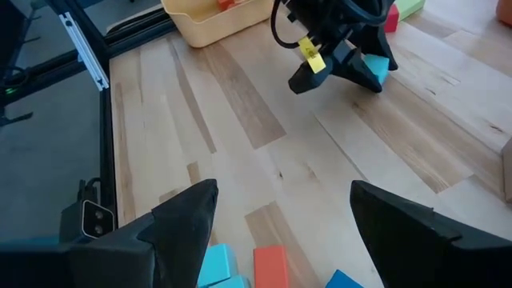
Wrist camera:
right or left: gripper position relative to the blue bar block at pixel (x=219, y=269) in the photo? right
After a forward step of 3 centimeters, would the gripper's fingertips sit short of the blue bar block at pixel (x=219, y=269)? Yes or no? Yes
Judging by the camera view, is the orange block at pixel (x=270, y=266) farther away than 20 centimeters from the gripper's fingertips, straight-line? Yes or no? No
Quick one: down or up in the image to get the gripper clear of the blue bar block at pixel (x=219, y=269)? up
